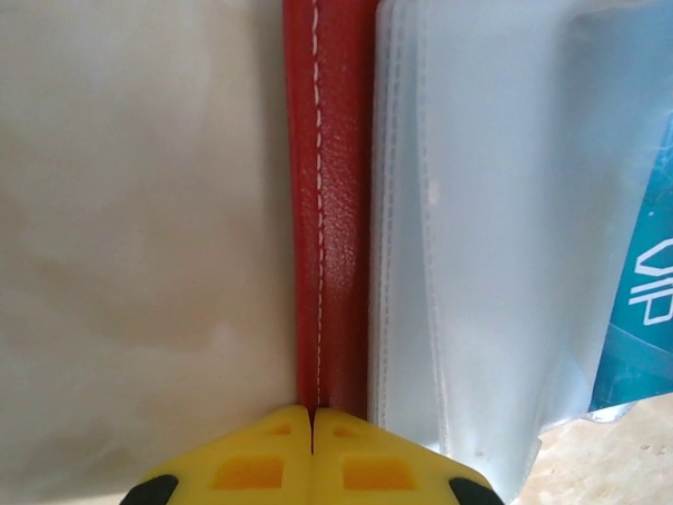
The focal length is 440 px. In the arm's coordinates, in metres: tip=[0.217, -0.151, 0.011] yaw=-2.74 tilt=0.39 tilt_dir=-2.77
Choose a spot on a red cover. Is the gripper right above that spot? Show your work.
Red cover: at (328, 32)
Where the gripper would land: (310, 424)
Offset right in the picture ≈ 0.002 m
Offset up in the picture ≈ 0.075 m
Picture right, in the arm's axes = (cos(yaw), sin(yaw)) = (cos(-2.74), sin(-2.74)) = (-0.920, -0.391)
Picture up, in the arm's axes = (-sin(yaw), cos(yaw)) = (0.391, -0.920)
Move = offset right × picture right + offset up × picture up = 0.002 × (-0.920, -0.391) + 0.075 × (0.391, -0.920) = (0.027, -0.070) m
New position = tip + move = (0.217, -0.151) + (0.027, -0.070) = (0.244, -0.221) m
Distance to move = √(0.027² + (-0.070)²) = 0.075 m
Lined up (within 0.02 m)? 0.075 ≥ 0.02, so no
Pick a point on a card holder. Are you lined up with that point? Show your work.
Card holder: at (521, 116)
Where the gripper would land: (310, 424)
Offset right in the picture ≈ 0.043 m
Offset up in the picture ≈ 0.062 m
Picture right, in the arm's axes = (cos(yaw), sin(yaw)) = (cos(-2.74), sin(-2.74)) = (-0.920, -0.391)
Picture up, in the arm's axes = (-sin(yaw), cos(yaw)) = (0.391, -0.920)
Move = offset right × picture right + offset up × picture up = 0.043 × (-0.920, -0.391) + 0.062 × (0.391, -0.920) = (-0.015, -0.074) m
New position = tip + move = (0.217, -0.151) + (-0.015, -0.074) = (0.202, -0.225) m
Distance to move = √((-0.015)² + (-0.074)²) = 0.076 m
Lined up (within 0.02 m)? 0.076 ≥ 0.02, so no
